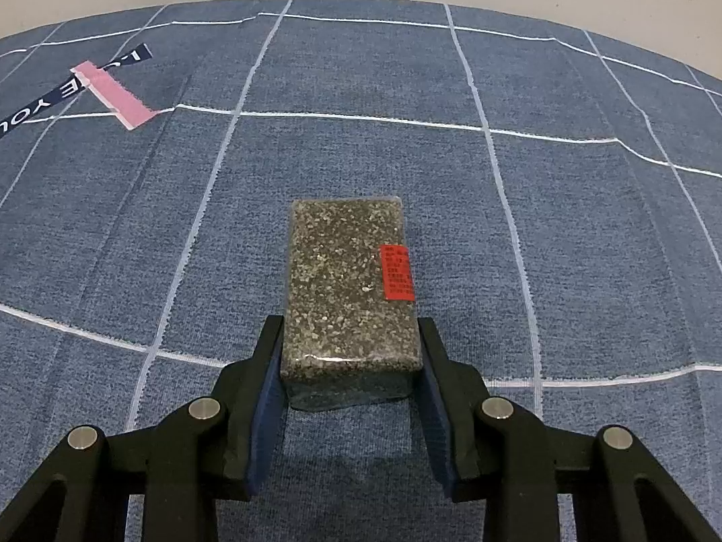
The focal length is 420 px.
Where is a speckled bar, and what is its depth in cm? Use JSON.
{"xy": [350, 293], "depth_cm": 11.1}
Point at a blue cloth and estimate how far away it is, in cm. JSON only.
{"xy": [620, 253], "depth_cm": 15.0}
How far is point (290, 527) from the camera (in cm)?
9.1
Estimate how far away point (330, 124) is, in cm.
19.5
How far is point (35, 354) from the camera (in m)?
0.12
